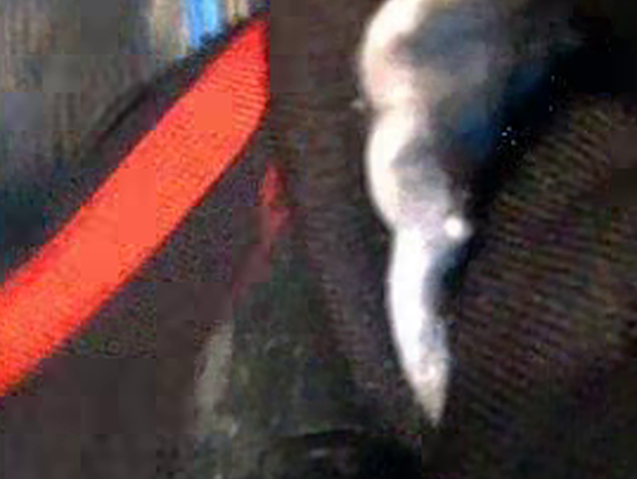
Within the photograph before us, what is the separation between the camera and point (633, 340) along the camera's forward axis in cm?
6.1

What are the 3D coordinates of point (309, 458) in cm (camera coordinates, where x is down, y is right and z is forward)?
(1.5, -0.1, 6.6)

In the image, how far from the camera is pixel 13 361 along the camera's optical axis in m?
0.104

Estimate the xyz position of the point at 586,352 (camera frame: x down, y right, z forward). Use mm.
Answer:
(7, 17, 61)

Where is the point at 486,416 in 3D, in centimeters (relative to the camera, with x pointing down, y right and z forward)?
(1.1, 1.1, 6.3)

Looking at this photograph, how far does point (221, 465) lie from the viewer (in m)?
0.069

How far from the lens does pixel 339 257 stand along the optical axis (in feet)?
0.227

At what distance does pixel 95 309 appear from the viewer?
10.4 cm

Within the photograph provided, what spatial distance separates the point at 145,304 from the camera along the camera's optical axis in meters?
0.100

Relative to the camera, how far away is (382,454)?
0.068m

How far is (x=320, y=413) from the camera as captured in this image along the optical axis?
2.65 inches

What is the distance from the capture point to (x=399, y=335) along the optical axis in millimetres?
66
